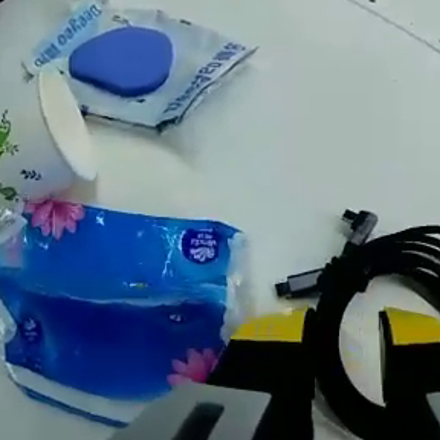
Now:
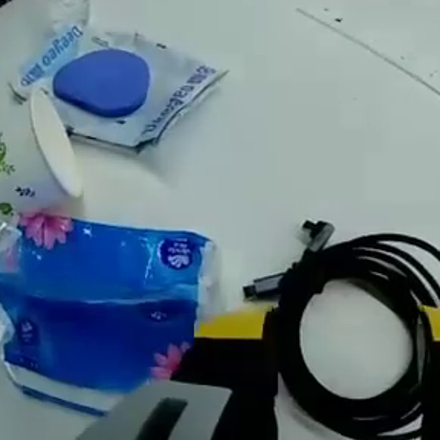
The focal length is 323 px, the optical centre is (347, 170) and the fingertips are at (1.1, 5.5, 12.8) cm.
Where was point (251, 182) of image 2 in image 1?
[284, 167]
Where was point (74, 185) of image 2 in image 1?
[86, 167]
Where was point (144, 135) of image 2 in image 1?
[166, 113]
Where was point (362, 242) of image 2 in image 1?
[409, 234]
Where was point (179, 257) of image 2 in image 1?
[203, 250]
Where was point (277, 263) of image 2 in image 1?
[313, 258]
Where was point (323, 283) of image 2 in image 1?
[366, 280]
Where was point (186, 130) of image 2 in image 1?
[213, 109]
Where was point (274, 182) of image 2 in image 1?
[309, 168]
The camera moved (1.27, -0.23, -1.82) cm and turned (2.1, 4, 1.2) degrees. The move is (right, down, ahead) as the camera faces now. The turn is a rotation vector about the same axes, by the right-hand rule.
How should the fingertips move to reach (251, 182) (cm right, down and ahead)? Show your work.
Match in image 1: (284, 167)
Lens distortion: too large to triangulate
Depth by eye ≈ 20.5 cm
Right of the camera ≈ -6.3 cm
Down from the camera ≈ 0.8 cm
From the fingertips = (right, down, depth) − fingertips = (-6.3, 0.8, 20.5) − (1.1, 5.5, 12.8) = (-7.4, -4.7, 7.7) cm
Between the fingers? no
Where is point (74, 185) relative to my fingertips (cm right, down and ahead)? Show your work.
Match in image 1: (86, 167)
Lens distortion: too large to triangulate
Depth by eye ≈ 15.7 cm
Right of the camera ≈ -18.1 cm
Down from the camera ≈ 1.0 cm
From the fingertips = (right, down, depth) − fingertips = (-18.1, 1.0, 15.7) − (1.1, 5.5, 12.8) = (-19.2, -4.5, 2.9) cm
Between the fingers? no
